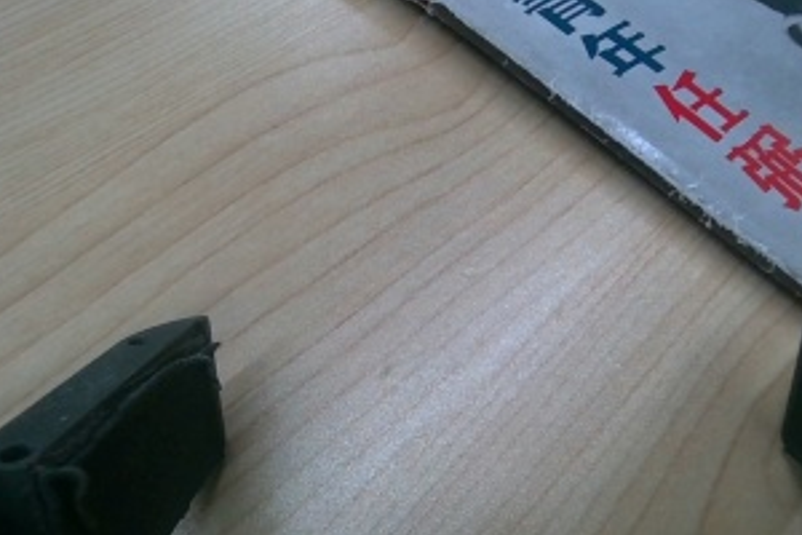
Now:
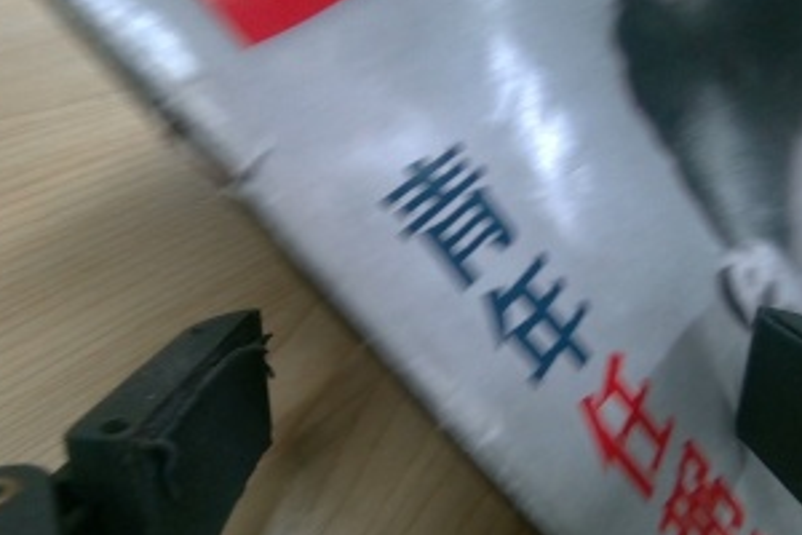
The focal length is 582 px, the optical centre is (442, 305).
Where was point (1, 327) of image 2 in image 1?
out of view
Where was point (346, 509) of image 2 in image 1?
[505, 93]
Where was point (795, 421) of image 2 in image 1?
on the gripper
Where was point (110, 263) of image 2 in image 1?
out of view
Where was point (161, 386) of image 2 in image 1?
on the gripper
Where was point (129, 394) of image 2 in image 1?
on the gripper
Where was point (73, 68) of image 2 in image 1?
out of view
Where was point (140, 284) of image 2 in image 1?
out of view
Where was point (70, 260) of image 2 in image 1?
out of view
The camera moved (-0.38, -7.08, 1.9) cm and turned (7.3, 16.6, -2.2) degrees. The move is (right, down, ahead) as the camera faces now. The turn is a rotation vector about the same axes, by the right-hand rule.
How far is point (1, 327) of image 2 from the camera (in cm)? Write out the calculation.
Match in image 1: out of view, so can't triangulate
Depth by eye ~ 11.6 cm
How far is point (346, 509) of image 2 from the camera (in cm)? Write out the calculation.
Match in image 1: (505, 93)
Lens distortion: small
Corrected for the turn = (505, 93) rotated by (-7.3, -16.6, 2.2) degrees = (342, 172)
Disparity in y = 172 - 509 = -337 px
Pixels from centre = 172 - 305 = -133 px
Depth = (focal length * move down - pixels from centre * move ahead) / disparity = (582 * (-7.08) - (-133) * 1.9) / (-337) = (-4120.56 - (-252.7)) / (-337) = -3867.86 / (-337) = 11.5 cm
